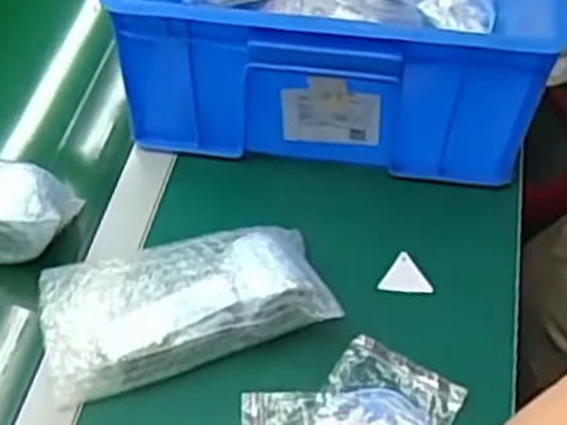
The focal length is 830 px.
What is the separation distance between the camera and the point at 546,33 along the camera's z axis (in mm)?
1086

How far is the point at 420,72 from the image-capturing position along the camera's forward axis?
623 millimetres

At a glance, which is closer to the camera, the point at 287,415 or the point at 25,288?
the point at 287,415

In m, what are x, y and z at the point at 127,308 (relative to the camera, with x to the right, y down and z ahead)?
(-0.111, 0.068, 0.582)

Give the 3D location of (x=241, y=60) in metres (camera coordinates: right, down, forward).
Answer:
(-0.032, -0.116, 0.627)

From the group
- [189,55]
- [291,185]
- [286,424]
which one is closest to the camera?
[286,424]

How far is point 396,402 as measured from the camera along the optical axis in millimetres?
585

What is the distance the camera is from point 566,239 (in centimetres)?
108.7

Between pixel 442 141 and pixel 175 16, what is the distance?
240mm

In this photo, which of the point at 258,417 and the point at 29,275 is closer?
the point at 258,417

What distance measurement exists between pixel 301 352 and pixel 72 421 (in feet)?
0.563

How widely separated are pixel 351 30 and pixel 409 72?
0.059m

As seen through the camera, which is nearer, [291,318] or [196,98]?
[291,318]

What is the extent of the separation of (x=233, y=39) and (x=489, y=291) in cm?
28.1

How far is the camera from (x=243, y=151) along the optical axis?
71.8 centimetres

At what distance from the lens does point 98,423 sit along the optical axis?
0.569 m

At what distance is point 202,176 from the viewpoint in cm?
71.1

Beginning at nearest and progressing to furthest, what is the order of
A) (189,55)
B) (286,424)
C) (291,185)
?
(286,424) → (189,55) → (291,185)

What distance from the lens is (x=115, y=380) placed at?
22.78 inches

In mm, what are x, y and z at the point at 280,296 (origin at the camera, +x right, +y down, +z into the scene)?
(-2, 59, 581)

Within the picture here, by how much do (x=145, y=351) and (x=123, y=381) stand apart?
2.9 cm

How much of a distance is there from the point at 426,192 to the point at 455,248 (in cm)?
5.5

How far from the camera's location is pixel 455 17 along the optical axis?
795mm
